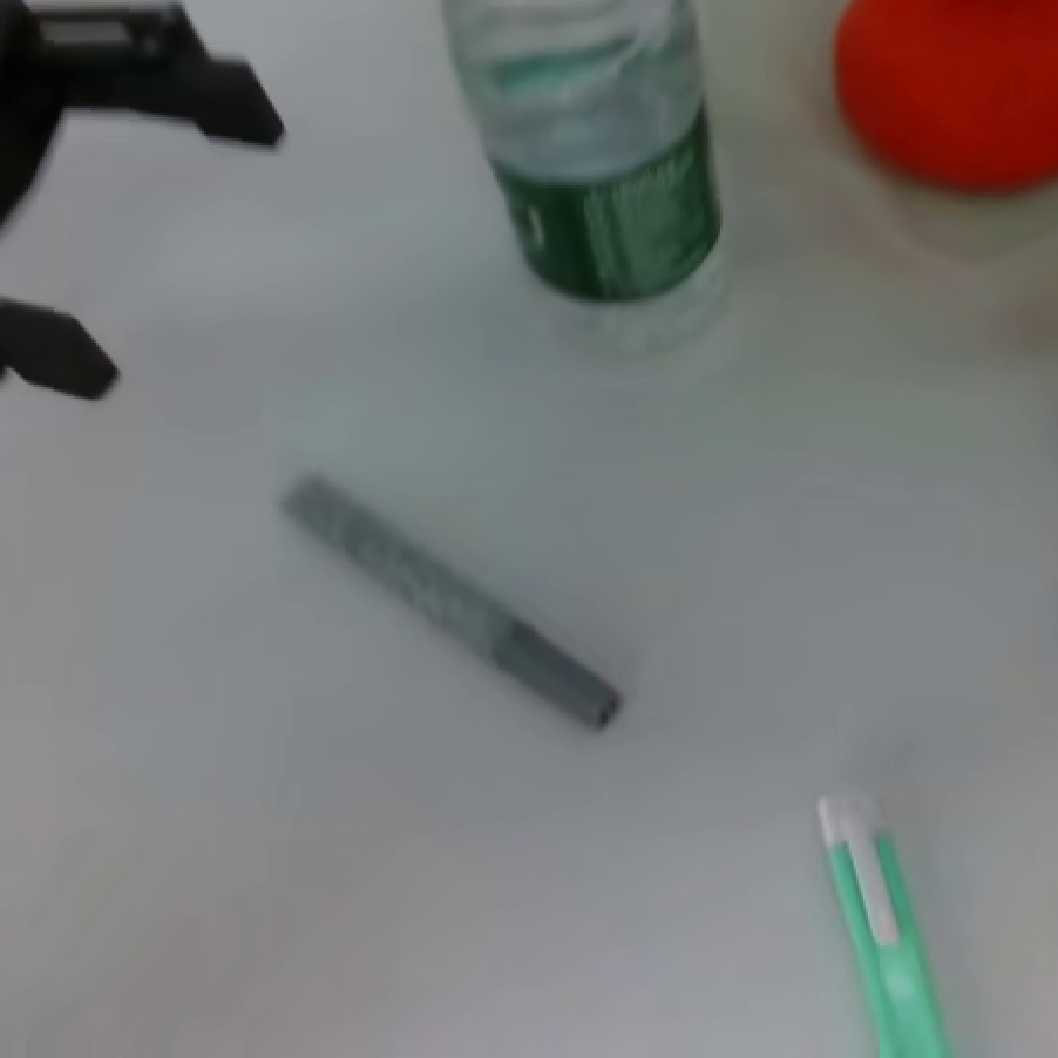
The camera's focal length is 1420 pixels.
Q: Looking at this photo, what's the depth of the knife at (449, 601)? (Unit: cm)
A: Estimated at 37.0 centimeters.
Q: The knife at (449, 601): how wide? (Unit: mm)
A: It's about 14 millimeters across.
